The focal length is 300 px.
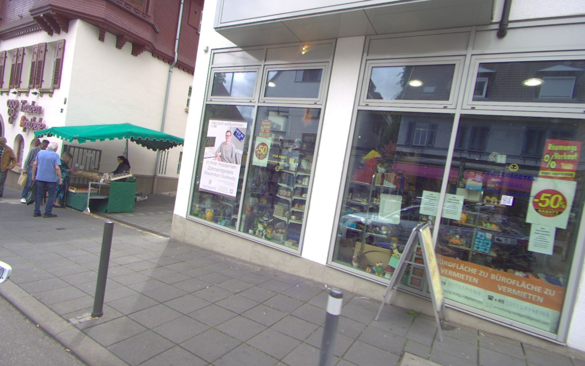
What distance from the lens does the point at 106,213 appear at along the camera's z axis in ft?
28.4

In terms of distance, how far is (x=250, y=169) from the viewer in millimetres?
5423

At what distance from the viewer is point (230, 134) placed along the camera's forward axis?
5.75 m

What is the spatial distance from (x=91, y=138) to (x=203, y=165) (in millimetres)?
3757

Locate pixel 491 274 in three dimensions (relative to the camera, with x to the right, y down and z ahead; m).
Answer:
(4.41, 1.79, 6.69)

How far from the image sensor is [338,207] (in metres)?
4.51

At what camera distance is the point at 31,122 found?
10.5m

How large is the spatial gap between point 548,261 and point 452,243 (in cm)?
367

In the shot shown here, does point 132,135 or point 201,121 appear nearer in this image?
point 201,121

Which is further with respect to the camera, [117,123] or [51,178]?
[117,123]

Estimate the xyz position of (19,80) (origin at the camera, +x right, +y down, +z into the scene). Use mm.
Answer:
(-10470, -4073, 11489)

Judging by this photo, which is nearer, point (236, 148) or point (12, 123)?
point (236, 148)

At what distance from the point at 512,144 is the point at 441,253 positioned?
57.6 ft

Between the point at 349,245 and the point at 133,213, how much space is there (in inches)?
255

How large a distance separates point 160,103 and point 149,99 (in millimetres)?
486

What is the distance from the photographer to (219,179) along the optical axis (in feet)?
19.2

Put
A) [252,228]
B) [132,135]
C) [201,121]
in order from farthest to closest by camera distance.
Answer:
[252,228], [132,135], [201,121]

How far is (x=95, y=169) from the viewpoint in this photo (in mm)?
10396

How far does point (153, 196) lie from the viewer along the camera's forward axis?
1200cm

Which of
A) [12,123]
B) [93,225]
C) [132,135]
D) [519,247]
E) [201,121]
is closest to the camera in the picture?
[201,121]

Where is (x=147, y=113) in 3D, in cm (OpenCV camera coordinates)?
(-568, -288, 1165)

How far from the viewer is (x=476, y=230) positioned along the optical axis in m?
7.03

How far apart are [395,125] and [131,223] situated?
6.88 metres
